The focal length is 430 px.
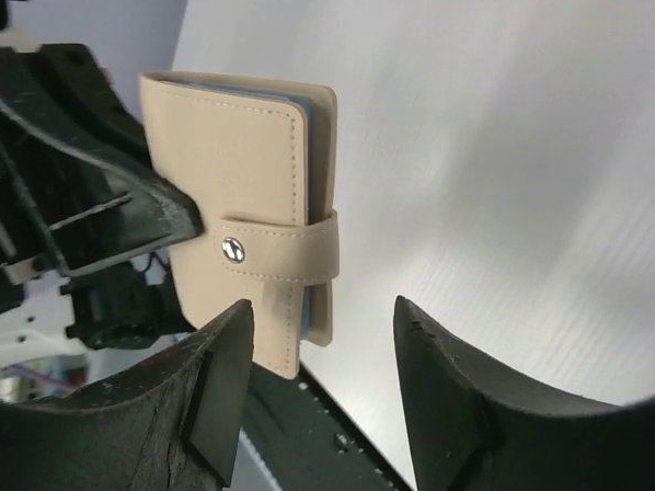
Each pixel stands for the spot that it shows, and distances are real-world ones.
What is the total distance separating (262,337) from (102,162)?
94 mm

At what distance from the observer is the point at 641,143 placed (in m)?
0.229

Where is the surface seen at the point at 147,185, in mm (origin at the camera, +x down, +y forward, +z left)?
(-23, 166, 69)

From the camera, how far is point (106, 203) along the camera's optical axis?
0.587ft

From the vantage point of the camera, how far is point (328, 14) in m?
0.401

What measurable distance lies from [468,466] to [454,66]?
11.78 inches

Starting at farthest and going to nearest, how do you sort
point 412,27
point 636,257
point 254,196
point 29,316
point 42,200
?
point 29,316, point 412,27, point 636,257, point 42,200, point 254,196

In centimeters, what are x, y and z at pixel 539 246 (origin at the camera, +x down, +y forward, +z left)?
(0.0, 26.7, -13.3)

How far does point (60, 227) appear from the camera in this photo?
190mm

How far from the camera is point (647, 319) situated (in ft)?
0.742

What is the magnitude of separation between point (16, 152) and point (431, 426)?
0.645 ft

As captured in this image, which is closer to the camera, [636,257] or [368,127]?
[636,257]

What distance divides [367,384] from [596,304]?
19.1cm

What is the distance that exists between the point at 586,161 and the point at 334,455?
1.030 ft

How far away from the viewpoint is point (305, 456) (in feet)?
1.355

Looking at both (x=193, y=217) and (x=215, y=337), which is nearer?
(x=215, y=337)

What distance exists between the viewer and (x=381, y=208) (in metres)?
0.355

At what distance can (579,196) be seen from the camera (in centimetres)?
25.0

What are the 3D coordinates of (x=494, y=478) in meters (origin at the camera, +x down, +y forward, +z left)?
(0.034, 0.061, -0.024)

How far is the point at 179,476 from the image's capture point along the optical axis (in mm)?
73

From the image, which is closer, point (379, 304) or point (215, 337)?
point (215, 337)

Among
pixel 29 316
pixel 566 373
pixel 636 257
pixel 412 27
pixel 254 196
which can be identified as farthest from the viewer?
pixel 29 316

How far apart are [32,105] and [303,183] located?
13.0cm
